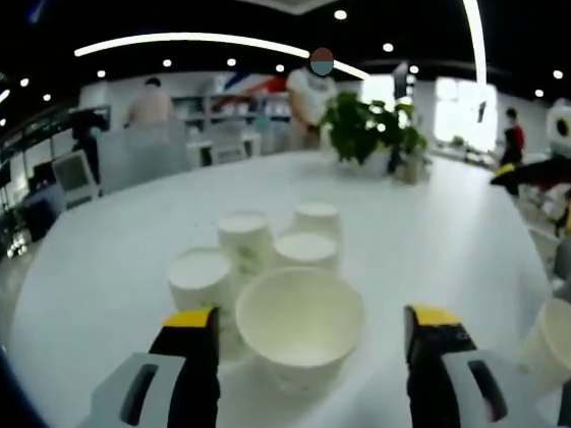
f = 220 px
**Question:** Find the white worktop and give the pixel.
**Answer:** column 447, row 231

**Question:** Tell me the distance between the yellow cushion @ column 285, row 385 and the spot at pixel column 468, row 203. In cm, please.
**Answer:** no yellow cushion visible

